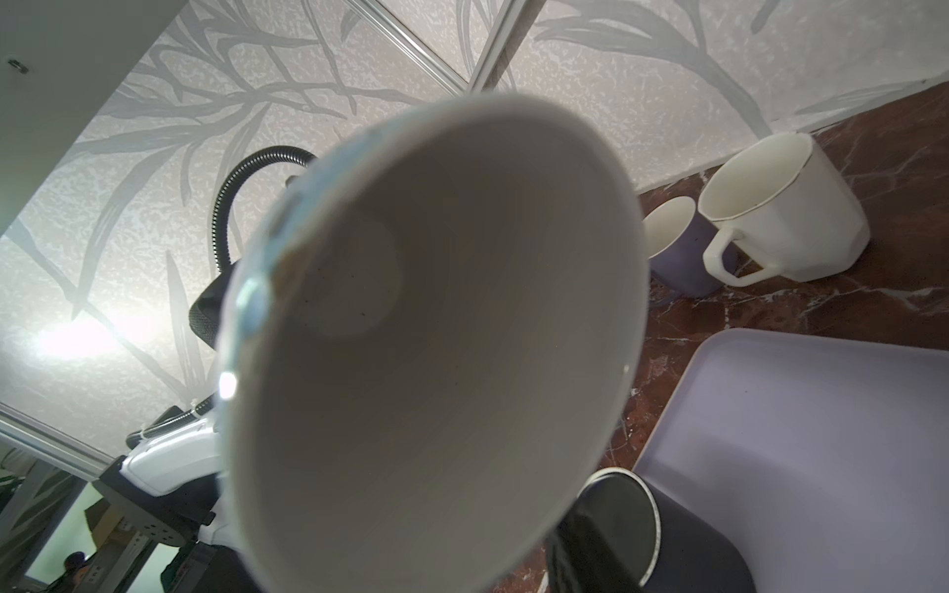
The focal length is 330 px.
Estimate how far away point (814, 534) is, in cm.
22.0
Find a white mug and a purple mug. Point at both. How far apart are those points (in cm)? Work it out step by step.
White mug: at (786, 205), depth ≈ 25.7 cm
Purple mug: at (672, 246), depth ≈ 36.9 cm
Offset across the image ≈ 2.1 cm
Depth offset = 36.9 - 25.7 = 11.2 cm
Total distance = √(offset across the image² + depth offset²) = √(2.1² + 11.2²) = 11.4 cm
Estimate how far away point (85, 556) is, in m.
1.83
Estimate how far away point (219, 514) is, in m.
0.39
